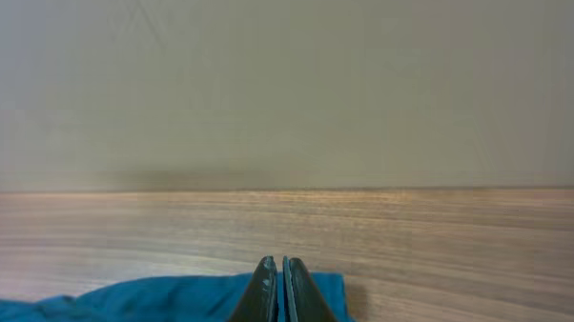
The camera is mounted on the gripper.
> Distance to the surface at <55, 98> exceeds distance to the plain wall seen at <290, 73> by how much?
0.090 m
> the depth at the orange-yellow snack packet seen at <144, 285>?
no orange-yellow snack packet in this image
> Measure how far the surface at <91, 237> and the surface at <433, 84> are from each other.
0.450 m
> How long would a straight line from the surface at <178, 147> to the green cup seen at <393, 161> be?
not in frame
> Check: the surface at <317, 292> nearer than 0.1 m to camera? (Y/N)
Y
